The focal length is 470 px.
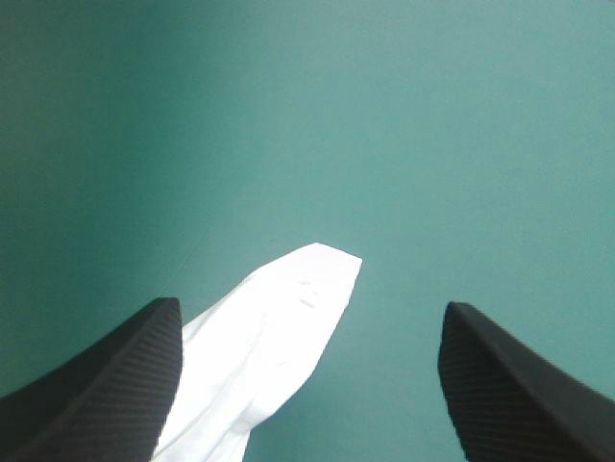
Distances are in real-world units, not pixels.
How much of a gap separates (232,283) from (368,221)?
10.9cm

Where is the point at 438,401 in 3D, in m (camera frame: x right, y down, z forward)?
(0.088, 0.129, 0.320)

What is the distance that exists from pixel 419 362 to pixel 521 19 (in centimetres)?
30.0

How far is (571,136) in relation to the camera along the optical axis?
0.385 m

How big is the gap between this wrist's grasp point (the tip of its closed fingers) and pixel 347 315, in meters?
0.215

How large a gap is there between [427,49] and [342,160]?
4.89 inches

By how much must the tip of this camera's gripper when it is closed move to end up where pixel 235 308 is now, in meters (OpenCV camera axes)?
(-0.046, 0.031, 0.177)

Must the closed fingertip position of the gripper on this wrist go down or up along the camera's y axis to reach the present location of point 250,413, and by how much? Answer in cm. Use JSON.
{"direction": "down", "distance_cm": 9.2}

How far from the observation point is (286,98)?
1.228 feet

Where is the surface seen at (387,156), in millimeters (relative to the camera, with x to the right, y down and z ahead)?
(63, -40, 367)

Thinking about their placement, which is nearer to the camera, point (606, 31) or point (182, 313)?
point (182, 313)

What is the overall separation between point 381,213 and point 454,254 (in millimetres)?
60

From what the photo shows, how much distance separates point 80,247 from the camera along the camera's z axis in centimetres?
32.8

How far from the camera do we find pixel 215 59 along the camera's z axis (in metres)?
0.379

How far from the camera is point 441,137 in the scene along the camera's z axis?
1.233 ft

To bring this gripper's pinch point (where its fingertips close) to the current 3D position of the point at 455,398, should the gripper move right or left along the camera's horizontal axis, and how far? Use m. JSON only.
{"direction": "right", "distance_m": 0.033}

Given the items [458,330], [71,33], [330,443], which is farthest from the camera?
[71,33]

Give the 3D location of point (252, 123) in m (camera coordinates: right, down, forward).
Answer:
(-0.042, -0.065, 0.366)

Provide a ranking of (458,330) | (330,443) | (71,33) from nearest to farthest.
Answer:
1. (458,330)
2. (330,443)
3. (71,33)

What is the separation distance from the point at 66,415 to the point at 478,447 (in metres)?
0.079

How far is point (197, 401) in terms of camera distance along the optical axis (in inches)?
11.19

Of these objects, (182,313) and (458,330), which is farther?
(182,313)

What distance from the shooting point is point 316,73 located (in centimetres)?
38.3

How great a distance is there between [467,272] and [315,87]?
0.603ft

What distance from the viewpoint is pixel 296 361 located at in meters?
0.300

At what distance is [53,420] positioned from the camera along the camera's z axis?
0.223ft

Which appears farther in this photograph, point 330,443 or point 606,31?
point 606,31
